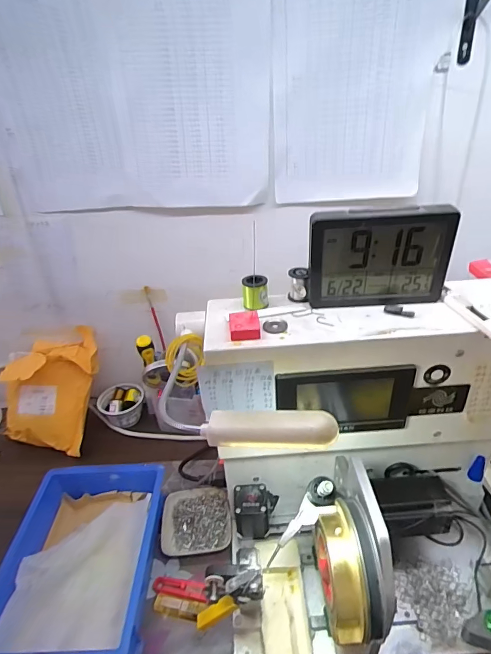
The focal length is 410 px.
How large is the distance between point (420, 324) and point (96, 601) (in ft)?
1.70

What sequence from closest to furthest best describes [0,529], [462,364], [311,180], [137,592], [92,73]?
[462,364] → [137,592] → [92,73] → [311,180] → [0,529]

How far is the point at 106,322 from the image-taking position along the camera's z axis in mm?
753

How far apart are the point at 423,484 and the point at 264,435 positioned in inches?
13.34

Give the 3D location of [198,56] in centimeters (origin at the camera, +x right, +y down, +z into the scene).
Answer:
(-6.0, -34.5, 51.8)

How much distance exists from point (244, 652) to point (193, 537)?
159 mm

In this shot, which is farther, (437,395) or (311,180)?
(311,180)

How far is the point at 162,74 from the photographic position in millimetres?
522

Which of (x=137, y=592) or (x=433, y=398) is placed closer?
(x=433, y=398)

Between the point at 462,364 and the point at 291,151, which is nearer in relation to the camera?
the point at 462,364

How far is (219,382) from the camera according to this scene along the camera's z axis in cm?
40.5

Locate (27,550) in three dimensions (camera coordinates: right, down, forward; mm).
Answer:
(-291, 299, 543)

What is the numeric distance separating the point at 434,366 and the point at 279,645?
1.180ft

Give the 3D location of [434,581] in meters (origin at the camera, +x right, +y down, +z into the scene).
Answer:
(0.231, 0.311, 0.496)

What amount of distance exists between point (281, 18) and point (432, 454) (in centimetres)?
57.6

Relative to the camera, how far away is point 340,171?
0.60 m

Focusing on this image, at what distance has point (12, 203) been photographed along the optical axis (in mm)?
615

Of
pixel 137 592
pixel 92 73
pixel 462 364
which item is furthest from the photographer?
pixel 92 73

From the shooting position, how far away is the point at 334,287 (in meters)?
0.42

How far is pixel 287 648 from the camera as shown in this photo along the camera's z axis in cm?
45.9

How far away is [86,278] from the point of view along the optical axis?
695 millimetres

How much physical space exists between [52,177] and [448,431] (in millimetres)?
634

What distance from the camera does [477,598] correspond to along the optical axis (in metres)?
0.48
